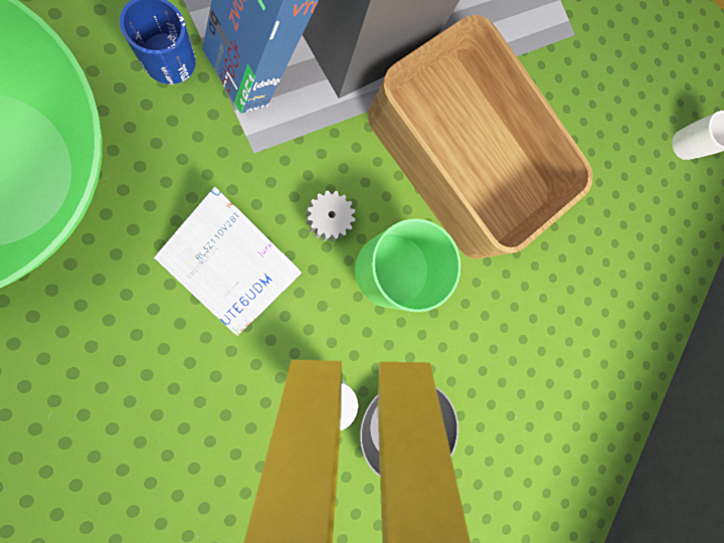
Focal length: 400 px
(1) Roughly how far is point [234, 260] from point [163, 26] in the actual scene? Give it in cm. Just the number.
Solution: 18.1
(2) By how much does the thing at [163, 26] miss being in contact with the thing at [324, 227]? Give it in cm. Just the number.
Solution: 13.3
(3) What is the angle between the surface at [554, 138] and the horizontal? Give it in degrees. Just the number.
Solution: 90
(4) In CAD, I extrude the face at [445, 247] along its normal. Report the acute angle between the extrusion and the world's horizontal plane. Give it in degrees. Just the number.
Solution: 0
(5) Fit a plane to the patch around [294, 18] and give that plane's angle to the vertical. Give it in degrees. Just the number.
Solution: 0
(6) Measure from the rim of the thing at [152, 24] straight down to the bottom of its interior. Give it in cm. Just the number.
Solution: 3.6
